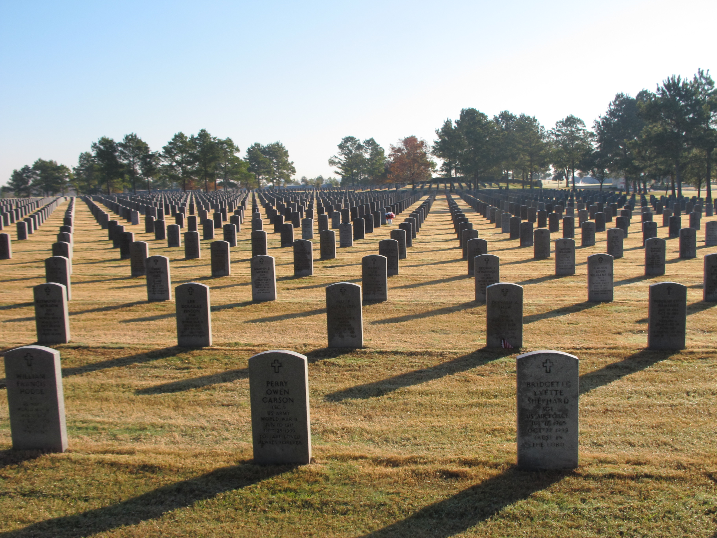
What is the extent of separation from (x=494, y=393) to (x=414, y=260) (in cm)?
1210

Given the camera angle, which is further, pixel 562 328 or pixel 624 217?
pixel 624 217

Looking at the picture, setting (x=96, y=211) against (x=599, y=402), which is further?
(x=96, y=211)

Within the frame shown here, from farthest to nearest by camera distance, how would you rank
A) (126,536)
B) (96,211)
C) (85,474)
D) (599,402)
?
1. (96,211)
2. (599,402)
3. (85,474)
4. (126,536)

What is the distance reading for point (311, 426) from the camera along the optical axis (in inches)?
255

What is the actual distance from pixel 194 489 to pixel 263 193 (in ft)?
235

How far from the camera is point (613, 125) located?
7875 cm

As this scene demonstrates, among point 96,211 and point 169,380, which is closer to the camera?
point 169,380

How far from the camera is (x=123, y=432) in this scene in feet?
21.1

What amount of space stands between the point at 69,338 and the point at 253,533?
22.1 ft

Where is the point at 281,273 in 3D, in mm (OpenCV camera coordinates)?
(-2211, 122, 16766)

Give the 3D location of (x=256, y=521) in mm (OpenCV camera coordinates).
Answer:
(-818, 2032, 4680)

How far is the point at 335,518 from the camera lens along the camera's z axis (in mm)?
4691

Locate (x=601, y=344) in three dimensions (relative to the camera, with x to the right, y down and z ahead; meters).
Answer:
(3.76, 1.17, 9.02)

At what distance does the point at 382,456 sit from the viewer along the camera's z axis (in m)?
5.67

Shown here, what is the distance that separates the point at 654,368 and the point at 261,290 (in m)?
8.02

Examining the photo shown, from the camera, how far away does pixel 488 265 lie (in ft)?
39.6

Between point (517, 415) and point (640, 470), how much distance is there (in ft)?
3.80

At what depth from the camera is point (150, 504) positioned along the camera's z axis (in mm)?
4953

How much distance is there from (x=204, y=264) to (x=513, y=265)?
9.69m

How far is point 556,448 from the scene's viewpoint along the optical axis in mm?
5316

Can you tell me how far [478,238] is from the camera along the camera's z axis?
1767 cm

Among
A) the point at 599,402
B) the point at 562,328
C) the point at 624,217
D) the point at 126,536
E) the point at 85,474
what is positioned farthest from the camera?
the point at 624,217
